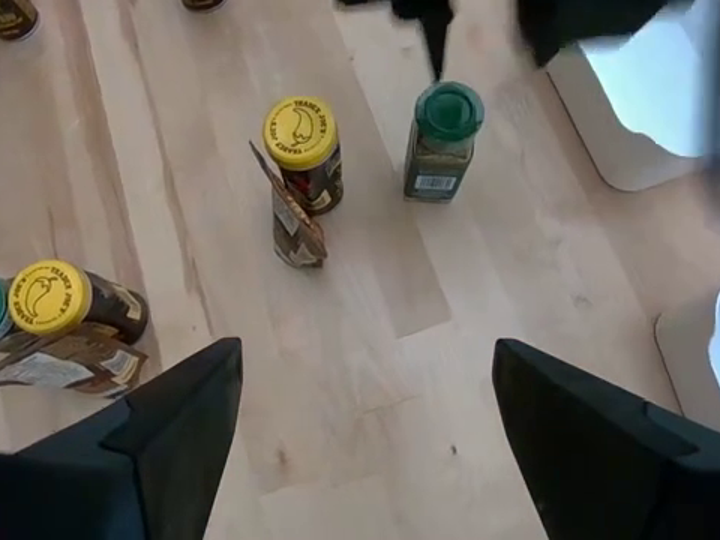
Hey, how wide's the green-lidded jar at [447, 119]? In metres, please. Answer in a sentence. The estimated width of the green-lidded jar at [447, 119] is 0.04 m.
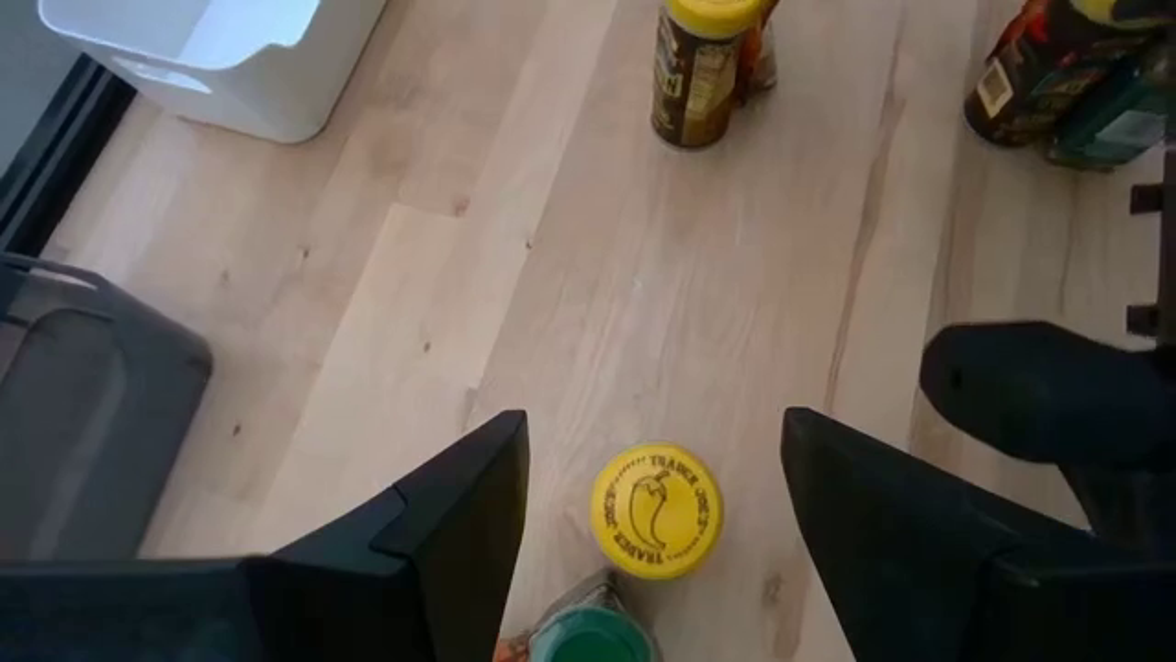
Hey, how wide's the yellow lid at [655, 493]? In metres, please. Answer in a sentence. The estimated width of the yellow lid at [655, 493] is 0.05 m.
